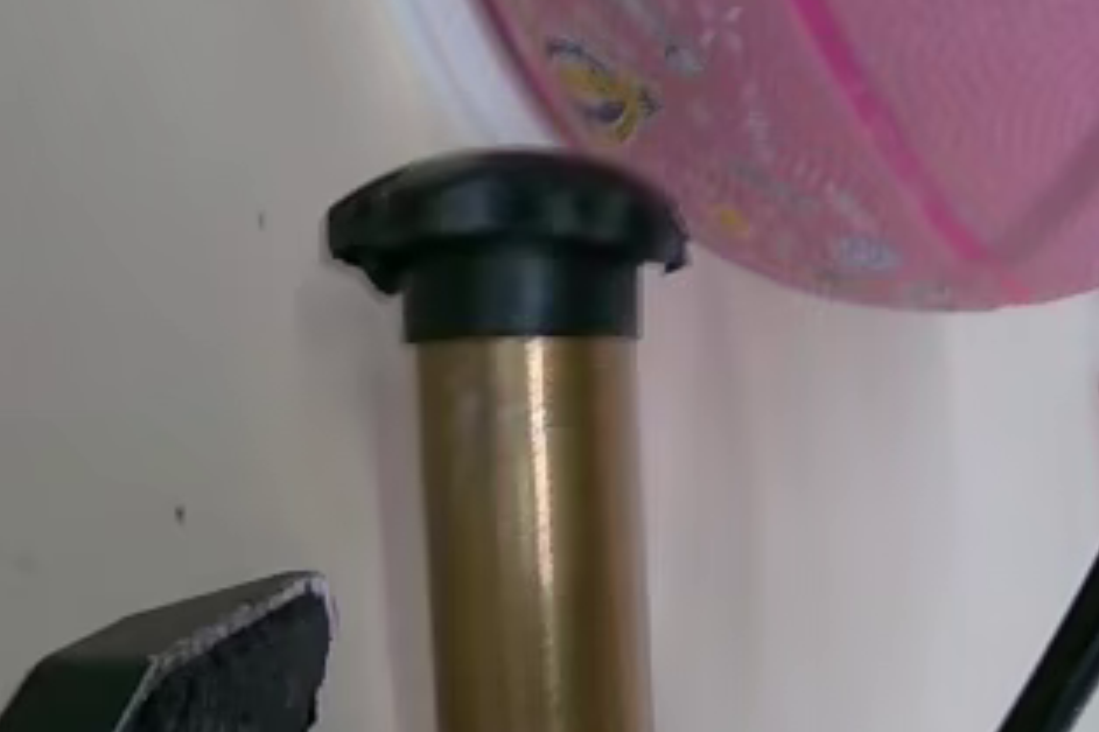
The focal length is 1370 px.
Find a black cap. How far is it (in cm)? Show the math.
Pixel: (512, 243)
Endpoints: (330, 248), (684, 242)
Span in pixels = √((684 − 330)² + (248 − 242)²) = 354 px
Physical span ≈ 5.0 cm
Depth = focal length × physical span ÷ span in pixels = 1370 × 5.0 ÷ 354 = 19.4 cm
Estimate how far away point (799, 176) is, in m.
0.22
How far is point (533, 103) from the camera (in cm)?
24.5
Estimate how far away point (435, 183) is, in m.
0.17
